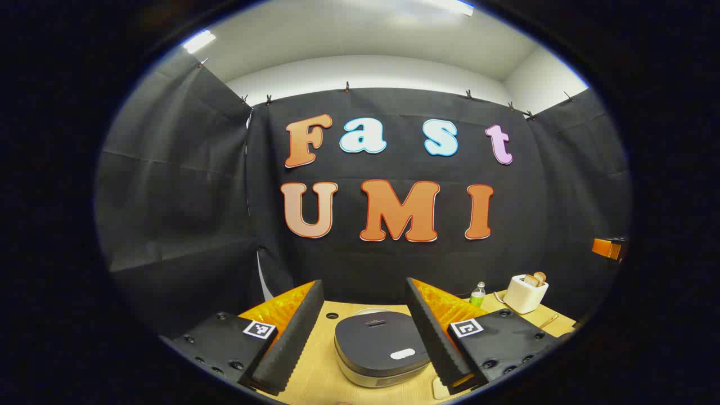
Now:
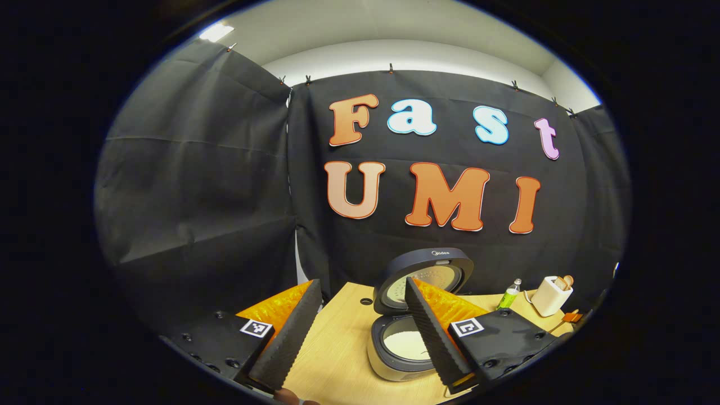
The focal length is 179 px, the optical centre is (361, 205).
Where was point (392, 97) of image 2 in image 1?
[346, 116]
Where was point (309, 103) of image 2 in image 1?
[267, 124]
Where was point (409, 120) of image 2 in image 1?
[361, 139]
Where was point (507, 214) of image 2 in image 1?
[461, 221]
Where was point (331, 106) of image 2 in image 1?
[287, 127]
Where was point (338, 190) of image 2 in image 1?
[295, 211]
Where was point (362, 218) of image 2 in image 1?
[319, 237]
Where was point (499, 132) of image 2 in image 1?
[448, 144]
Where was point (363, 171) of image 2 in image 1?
[317, 192]
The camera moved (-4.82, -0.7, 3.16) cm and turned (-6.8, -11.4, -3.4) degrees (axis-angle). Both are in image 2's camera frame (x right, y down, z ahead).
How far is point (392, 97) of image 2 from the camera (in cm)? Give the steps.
Match in image 1: (346, 116)
Lens distortion: too large to triangulate
Depth by eye ~ 76.7 cm
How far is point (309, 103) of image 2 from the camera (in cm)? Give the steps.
Match in image 1: (267, 124)
Lens distortion: too large to triangulate
Depth by eye ~ 93.1 cm
